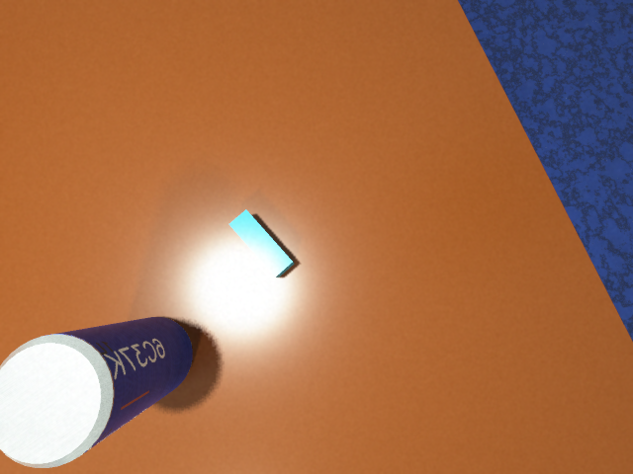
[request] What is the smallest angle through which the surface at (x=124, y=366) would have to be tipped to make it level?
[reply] 90°
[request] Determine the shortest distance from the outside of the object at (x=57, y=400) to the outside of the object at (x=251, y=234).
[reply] 9 cm
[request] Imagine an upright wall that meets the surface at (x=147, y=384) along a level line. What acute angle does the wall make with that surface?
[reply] 0°
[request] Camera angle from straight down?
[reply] 9°
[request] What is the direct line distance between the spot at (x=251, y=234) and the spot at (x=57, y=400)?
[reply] 16 cm
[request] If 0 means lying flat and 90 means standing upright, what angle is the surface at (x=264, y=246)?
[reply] 0°
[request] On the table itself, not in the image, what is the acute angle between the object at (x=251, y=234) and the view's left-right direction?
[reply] 48°
